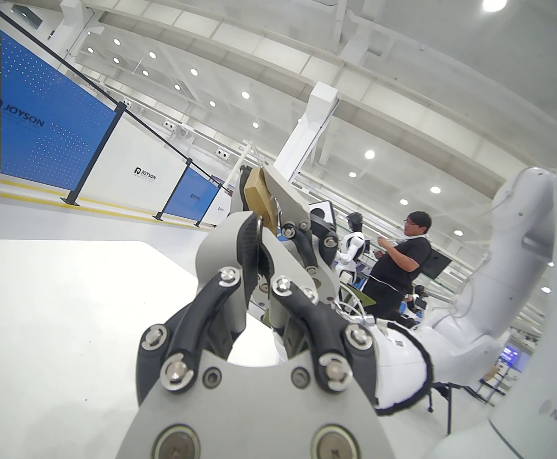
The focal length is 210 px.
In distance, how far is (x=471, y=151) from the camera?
3.048 meters

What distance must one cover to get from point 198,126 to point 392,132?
5.168 meters

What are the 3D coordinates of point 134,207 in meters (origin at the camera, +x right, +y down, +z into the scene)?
(-1.836, -0.351, 2.907)

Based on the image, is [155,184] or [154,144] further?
[155,184]

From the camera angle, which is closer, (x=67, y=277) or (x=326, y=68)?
(x=67, y=277)

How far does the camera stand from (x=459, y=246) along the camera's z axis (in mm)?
5384

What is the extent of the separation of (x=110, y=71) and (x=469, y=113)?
8.890 metres

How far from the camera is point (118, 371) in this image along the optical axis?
0.255 m

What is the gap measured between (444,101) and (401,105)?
2.110 feet

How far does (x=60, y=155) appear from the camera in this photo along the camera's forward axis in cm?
176.7

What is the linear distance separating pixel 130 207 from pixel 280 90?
12.176ft

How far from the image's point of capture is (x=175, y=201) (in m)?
3.650

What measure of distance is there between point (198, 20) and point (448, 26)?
4.396m

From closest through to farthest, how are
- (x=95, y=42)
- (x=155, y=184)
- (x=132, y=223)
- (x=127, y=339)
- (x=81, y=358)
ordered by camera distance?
1. (x=81, y=358)
2. (x=127, y=339)
3. (x=132, y=223)
4. (x=155, y=184)
5. (x=95, y=42)

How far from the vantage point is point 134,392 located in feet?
0.794

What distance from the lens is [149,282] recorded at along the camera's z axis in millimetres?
480

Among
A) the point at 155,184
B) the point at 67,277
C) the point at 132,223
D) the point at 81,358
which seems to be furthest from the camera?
the point at 155,184

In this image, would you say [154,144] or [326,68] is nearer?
[154,144]

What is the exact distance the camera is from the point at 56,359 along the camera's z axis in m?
0.220

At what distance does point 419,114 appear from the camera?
10.415 ft

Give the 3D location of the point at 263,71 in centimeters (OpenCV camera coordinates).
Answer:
(-0.9, -340.2, 427.4)

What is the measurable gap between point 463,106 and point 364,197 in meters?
3.226

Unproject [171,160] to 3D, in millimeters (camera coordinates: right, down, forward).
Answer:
(-1364, -1053, 3038)
